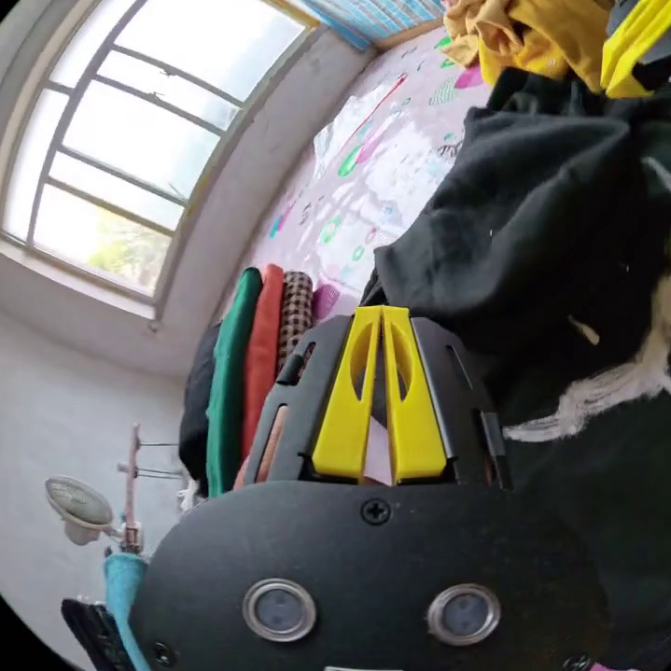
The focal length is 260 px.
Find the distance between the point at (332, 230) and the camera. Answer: 0.68m.
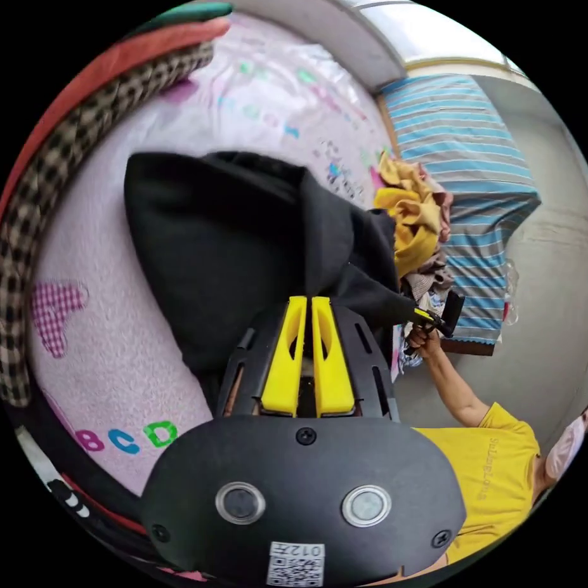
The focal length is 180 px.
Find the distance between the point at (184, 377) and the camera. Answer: 0.14m.
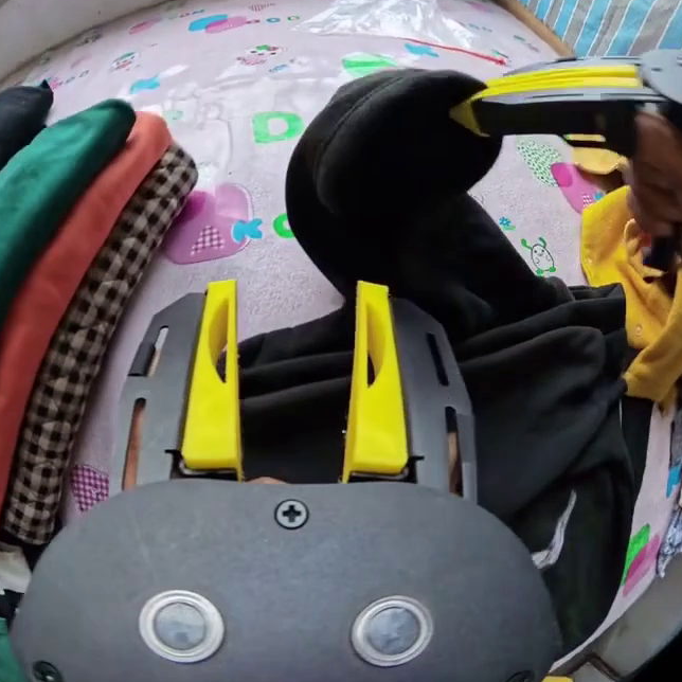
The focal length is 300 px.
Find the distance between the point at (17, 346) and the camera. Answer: 0.16m.
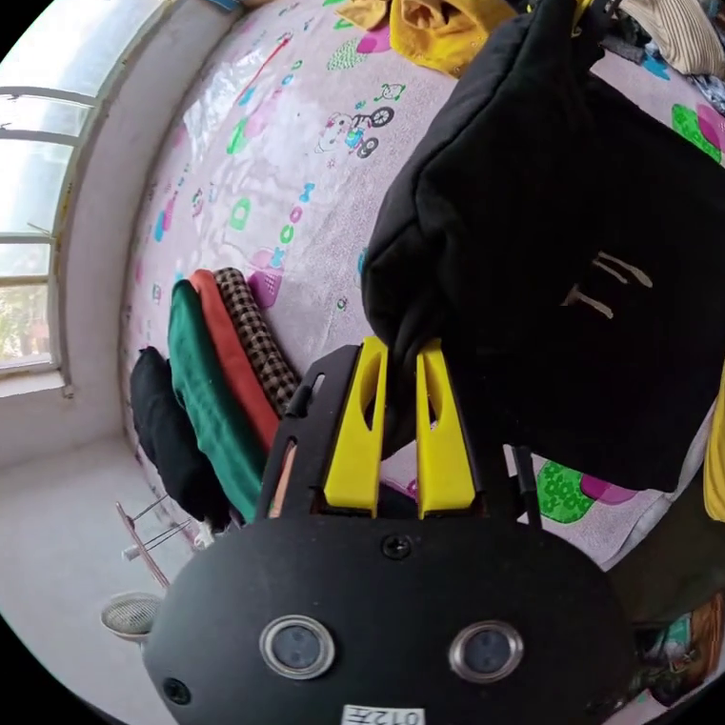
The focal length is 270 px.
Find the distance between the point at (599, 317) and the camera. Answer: 0.26m.
